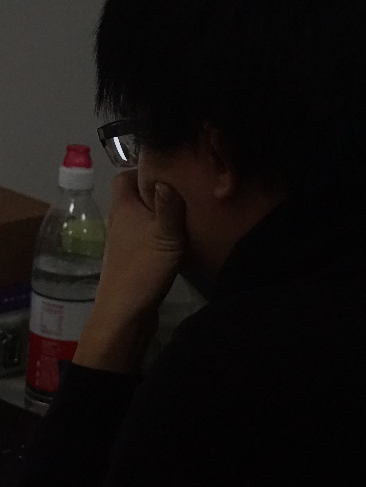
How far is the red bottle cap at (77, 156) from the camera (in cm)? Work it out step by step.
Edges: (62, 163), (92, 163)
Real span ~ 2.8 cm
Apparent span = 92 - 62 = 30 px
Focal length ~ 1870 px
Depth = focal length * real span / apparent span = 1870 * 2.8 / 30 = 174.5 cm
